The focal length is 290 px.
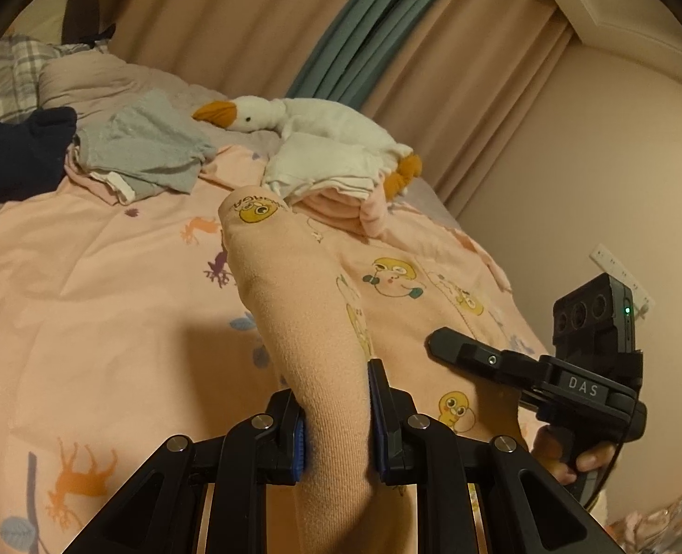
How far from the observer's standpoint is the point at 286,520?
15.4 cm

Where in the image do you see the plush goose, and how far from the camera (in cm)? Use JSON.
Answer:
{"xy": [309, 124], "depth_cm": 81.8}

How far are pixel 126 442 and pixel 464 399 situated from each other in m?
0.235

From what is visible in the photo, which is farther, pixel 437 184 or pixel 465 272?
pixel 437 184

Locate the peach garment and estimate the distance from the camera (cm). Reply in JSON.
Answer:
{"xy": [300, 310], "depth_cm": 9.8}

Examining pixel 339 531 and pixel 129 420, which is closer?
pixel 339 531

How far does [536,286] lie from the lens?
117.7cm

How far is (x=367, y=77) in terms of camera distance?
3.574 ft

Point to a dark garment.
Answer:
(16, 152)

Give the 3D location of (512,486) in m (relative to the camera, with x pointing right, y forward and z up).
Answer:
(0.040, 0.044, -0.048)

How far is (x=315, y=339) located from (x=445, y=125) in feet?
5.220

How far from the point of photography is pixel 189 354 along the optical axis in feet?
0.764

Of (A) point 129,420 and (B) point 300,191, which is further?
(B) point 300,191

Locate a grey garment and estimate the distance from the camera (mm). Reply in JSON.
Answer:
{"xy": [146, 148], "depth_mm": 380}

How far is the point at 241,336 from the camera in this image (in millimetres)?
285

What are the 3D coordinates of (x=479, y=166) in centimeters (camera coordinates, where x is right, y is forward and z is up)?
(84.4, 152.0, 69.5)

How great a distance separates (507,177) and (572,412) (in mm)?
1708

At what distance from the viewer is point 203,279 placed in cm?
31.8

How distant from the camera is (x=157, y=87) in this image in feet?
2.317

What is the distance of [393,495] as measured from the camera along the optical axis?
75 mm

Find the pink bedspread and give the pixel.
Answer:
(90, 278)

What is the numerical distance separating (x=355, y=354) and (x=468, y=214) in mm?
1801
